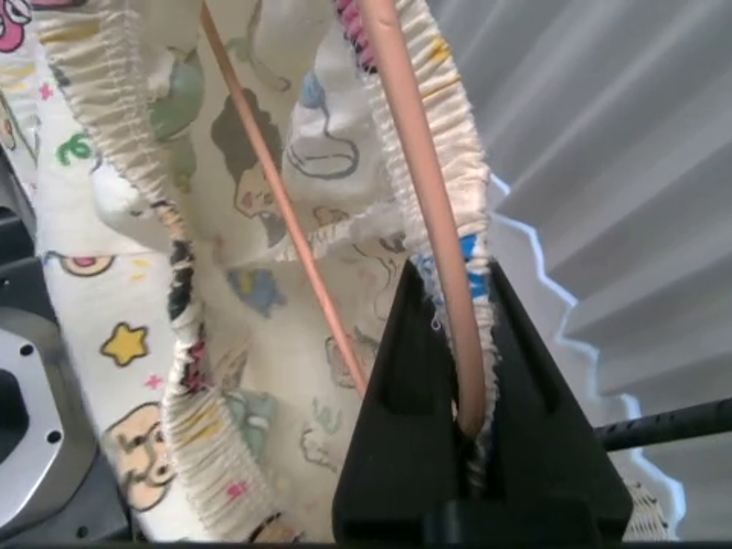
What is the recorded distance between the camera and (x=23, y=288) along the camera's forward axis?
0.37m

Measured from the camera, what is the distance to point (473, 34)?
1.42 meters

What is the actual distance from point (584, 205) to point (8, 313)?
4.156ft

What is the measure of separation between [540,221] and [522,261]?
0.428 feet

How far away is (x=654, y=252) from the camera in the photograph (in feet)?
3.72

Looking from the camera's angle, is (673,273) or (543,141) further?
(543,141)

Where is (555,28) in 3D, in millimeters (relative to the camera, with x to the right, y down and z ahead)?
(487, -632, 1217)

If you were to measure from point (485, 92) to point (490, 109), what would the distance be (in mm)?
51

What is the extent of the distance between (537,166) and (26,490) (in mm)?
1317

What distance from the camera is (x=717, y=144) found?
3.112ft

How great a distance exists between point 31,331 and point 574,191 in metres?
1.26

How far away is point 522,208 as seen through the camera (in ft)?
4.70

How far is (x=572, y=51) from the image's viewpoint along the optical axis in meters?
1.19

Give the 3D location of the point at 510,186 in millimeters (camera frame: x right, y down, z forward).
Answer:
(441, -269, 1473)

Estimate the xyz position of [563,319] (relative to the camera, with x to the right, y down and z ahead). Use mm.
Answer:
(573, 129, 1385)

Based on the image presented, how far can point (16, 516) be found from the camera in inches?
12.19

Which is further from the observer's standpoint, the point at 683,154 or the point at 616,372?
the point at 616,372

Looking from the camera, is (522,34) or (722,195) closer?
(722,195)

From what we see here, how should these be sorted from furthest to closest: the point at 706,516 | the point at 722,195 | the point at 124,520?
the point at 706,516, the point at 722,195, the point at 124,520

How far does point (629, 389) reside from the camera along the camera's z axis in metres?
1.24

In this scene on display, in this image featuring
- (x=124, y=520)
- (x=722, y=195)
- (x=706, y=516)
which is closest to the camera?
(x=124, y=520)

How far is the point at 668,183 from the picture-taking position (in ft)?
3.43

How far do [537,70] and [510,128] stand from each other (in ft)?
0.59
